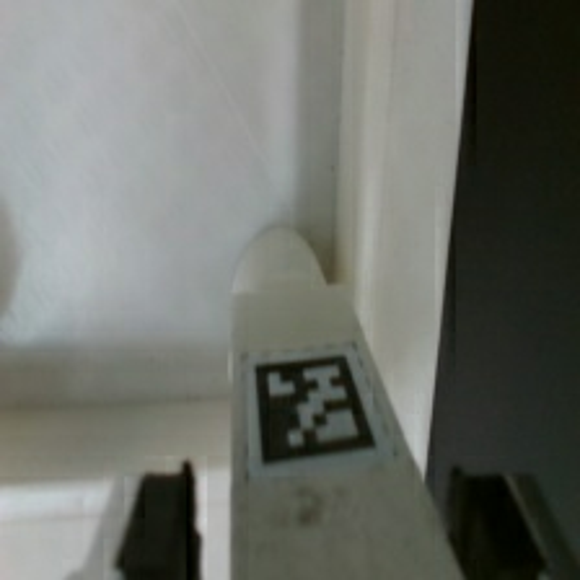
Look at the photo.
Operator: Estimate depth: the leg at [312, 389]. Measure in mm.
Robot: The depth is 82 mm.
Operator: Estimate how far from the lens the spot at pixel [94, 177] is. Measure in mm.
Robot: Approximately 128 mm.
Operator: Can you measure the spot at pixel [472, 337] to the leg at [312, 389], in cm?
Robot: About 10.1 cm, straight-line.
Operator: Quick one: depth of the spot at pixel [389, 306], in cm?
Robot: Estimated at 11.9 cm.
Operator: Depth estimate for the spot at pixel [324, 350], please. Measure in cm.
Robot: About 9.0 cm.
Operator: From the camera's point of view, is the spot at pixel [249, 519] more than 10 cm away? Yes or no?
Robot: no
